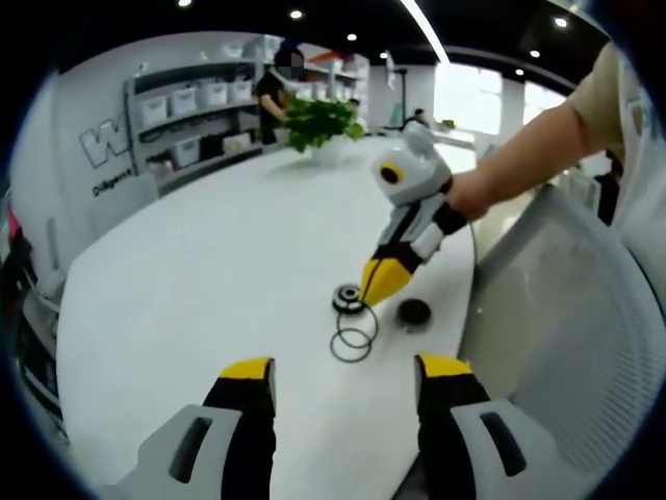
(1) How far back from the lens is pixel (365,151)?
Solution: Pixel (365,151) sits 1.115 m from the camera.
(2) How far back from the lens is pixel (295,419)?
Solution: Pixel (295,419) sits 0.161 m from the camera.
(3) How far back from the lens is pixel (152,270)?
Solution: Pixel (152,270) sits 0.340 m from the camera.
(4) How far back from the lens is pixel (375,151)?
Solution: Pixel (375,151) sits 1.107 m from the camera.
